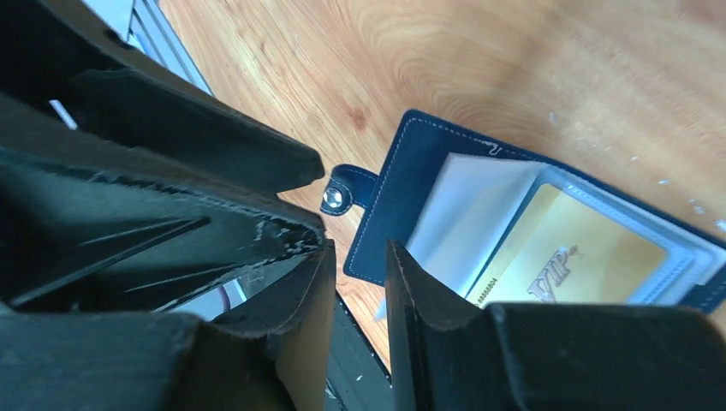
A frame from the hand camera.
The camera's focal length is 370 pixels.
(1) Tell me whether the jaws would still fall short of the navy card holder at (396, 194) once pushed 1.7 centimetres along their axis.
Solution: yes
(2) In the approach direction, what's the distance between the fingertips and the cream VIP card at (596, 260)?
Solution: 0.3 inches
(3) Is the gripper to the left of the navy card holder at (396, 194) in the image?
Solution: yes
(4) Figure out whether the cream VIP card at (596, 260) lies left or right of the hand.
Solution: right
